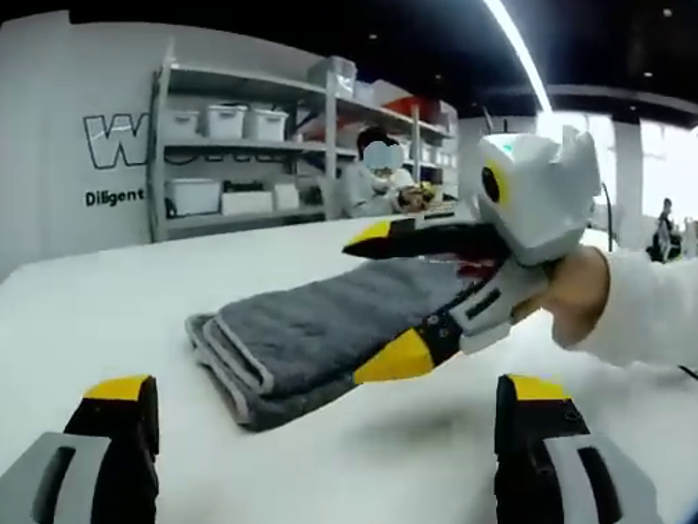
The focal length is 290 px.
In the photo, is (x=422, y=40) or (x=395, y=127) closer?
(x=422, y=40)

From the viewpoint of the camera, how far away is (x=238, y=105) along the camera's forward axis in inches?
94.74

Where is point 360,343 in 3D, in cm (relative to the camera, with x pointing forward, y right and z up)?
(24.0, 1.0, -6.8)

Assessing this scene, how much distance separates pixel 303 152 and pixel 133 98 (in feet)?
6.14

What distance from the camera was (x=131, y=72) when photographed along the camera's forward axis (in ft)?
5.17

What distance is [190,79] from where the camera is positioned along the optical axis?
1.69m

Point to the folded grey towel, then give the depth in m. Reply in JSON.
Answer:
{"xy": [319, 335], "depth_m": 0.253}

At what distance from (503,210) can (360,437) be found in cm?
16.4

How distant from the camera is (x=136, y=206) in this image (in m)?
1.93

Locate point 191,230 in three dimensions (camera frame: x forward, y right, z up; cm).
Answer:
(229.0, -137.1, 27.2)

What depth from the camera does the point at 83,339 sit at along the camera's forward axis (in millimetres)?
221

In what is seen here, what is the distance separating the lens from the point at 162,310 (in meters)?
0.33

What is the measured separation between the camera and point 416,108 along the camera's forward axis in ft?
11.55

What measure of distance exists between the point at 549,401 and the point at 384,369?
3.98 inches

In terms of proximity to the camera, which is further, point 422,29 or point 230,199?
point 422,29

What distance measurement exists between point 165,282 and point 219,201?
192.1cm

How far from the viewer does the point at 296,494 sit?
4.64 inches

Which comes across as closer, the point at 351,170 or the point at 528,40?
the point at 351,170
